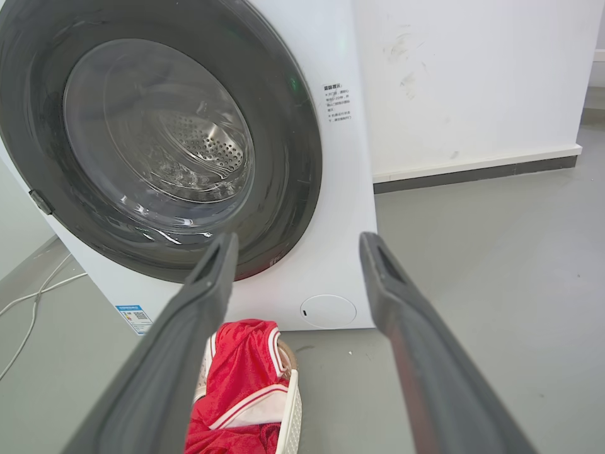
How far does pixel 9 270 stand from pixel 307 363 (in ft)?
4.005

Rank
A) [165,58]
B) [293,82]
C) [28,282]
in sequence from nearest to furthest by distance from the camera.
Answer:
[293,82]
[165,58]
[28,282]

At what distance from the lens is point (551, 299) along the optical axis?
67.4 centimetres

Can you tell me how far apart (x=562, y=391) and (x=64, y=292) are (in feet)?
4.676

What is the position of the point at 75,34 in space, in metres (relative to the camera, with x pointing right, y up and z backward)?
(-0.280, 0.238, -0.364)

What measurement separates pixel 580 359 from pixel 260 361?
0.578 meters

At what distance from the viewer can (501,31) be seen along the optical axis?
32.76 inches

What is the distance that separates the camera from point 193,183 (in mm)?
556

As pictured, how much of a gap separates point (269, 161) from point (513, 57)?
2.821 ft

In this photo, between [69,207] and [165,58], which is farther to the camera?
[69,207]

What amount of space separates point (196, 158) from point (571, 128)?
112.1cm

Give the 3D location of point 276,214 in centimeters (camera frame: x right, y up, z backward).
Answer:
(-4.0, 1.9, -47.3)

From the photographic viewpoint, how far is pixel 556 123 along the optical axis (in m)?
0.957

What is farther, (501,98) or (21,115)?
(501,98)

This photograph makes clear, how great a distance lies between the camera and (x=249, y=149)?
489 millimetres

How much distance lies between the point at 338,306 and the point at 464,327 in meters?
0.275

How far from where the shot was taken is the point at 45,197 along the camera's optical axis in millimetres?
500

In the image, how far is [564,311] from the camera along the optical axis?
643 millimetres

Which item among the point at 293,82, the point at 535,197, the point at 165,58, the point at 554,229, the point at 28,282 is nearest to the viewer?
the point at 293,82

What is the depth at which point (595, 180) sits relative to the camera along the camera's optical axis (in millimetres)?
944

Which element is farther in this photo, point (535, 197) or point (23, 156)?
point (535, 197)

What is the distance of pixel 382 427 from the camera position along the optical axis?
54.4 cm

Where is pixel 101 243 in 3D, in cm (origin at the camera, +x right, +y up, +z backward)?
(-36.6, -2.9, -55.1)
